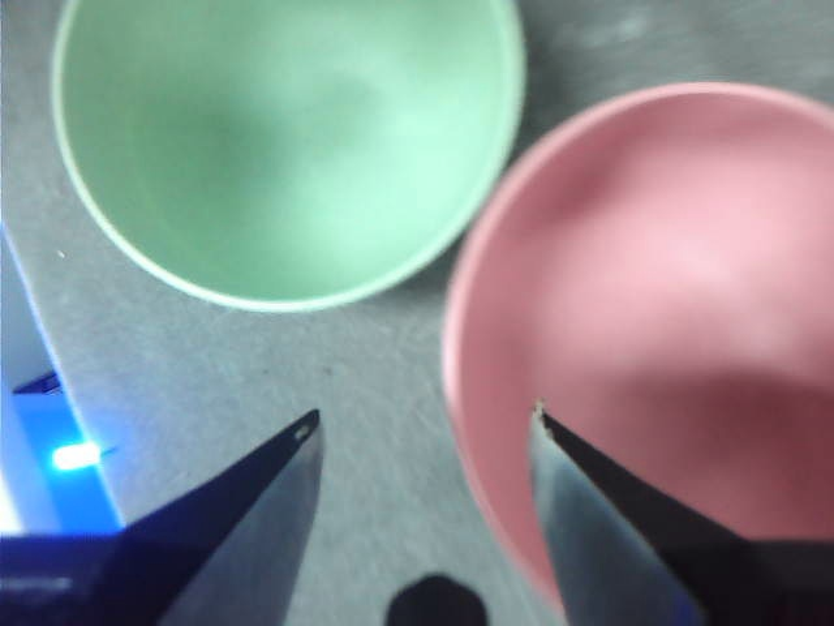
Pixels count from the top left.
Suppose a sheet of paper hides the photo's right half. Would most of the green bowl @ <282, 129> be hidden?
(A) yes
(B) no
B

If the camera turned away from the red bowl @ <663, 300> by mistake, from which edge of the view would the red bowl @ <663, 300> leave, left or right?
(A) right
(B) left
A

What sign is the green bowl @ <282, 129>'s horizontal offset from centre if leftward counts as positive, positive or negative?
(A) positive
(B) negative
A

